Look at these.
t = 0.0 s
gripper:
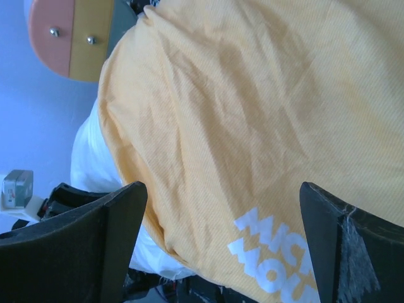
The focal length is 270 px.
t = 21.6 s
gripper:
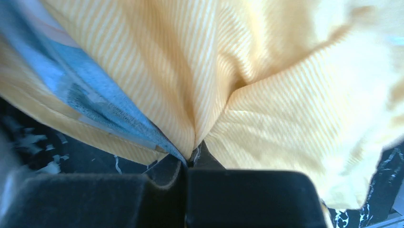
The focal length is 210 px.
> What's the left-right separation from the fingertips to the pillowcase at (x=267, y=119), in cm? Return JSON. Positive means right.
{"right_cm": 6.5}
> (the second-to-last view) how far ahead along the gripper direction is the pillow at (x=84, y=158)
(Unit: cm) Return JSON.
{"estimate_cm": 20.2}
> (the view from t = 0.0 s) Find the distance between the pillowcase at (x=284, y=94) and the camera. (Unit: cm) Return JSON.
{"estimate_cm": 24.5}
